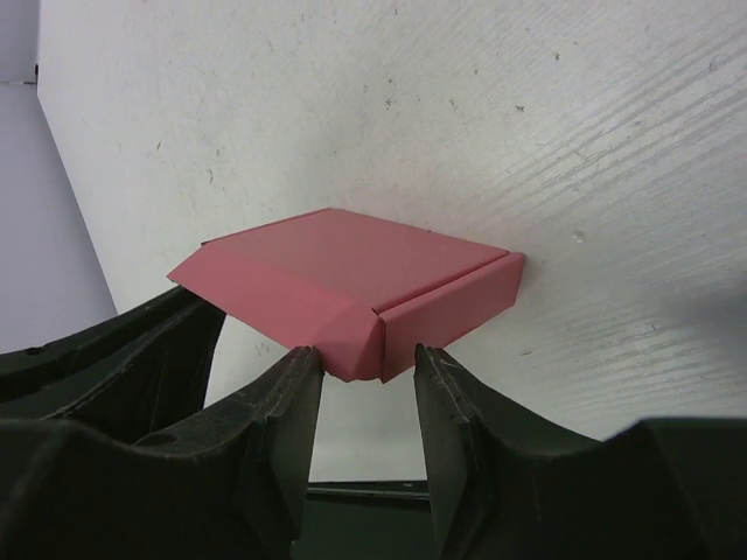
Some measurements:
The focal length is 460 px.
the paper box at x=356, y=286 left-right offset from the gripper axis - left 0.002 m
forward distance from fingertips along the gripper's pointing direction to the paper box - 0.016 m
